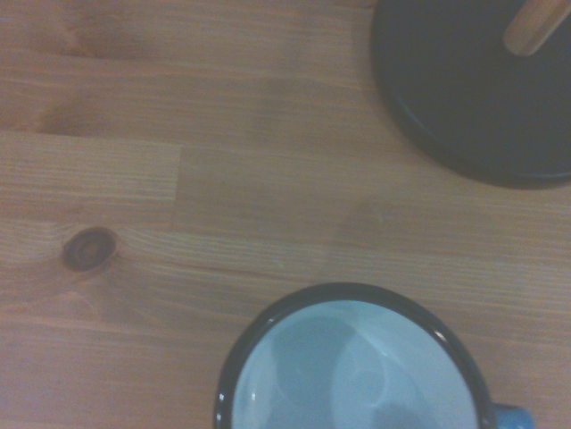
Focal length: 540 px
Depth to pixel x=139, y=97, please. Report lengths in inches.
11.5 in
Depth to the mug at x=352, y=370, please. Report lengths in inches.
9.6 in
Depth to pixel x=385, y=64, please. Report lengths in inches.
11.2 in
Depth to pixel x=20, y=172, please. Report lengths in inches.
11.0 in
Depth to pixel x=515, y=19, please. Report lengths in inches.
10.8 in
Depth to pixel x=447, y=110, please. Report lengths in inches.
10.9 in
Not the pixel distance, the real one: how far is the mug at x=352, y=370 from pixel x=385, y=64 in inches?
6.2 in
